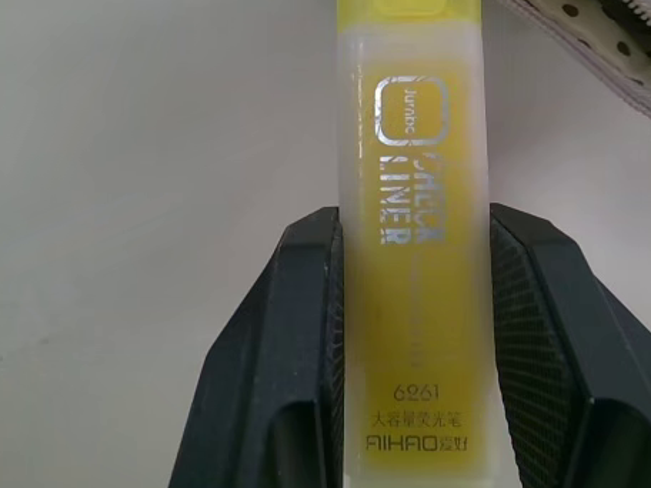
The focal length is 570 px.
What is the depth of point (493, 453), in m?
0.084
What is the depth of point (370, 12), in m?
0.091
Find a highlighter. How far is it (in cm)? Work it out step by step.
Position in the image: (414, 173)
Endpoints: (341, 178), (488, 175)
Span in the image = √((488 - 341)² + (178 - 175)²) = 147 px
True span ≈ 2.3 cm
Depth = focal length · true span / span in the image = 570 · 2.3 / 147 = 8.9 cm
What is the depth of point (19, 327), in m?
0.128
